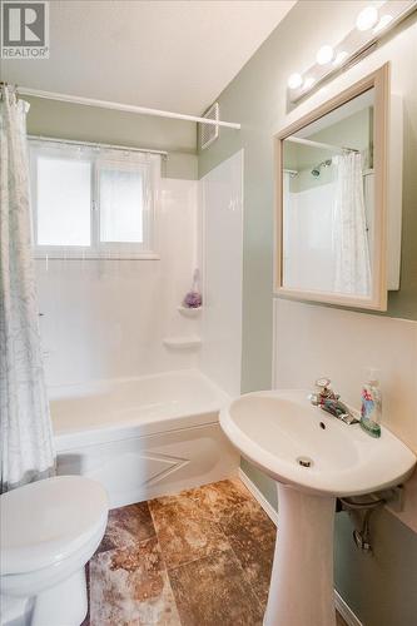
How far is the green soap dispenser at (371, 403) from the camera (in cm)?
105.2
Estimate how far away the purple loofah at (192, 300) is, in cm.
267.2
